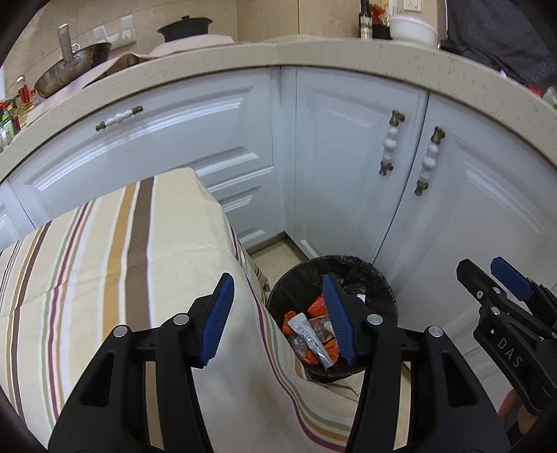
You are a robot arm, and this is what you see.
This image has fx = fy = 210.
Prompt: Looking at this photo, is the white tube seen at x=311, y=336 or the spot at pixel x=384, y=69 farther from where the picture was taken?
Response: The white tube seen at x=311, y=336.

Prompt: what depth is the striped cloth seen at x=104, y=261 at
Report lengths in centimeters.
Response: Roughly 19.4 centimeters.

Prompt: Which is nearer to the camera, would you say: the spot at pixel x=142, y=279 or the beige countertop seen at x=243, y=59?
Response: The spot at pixel x=142, y=279.

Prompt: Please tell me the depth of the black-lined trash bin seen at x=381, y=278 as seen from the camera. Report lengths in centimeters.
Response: Roughly 42.7 centimeters.

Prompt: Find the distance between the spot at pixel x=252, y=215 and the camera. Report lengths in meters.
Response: Roughly 0.745 meters.

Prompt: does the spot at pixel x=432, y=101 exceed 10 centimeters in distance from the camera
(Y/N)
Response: Y.

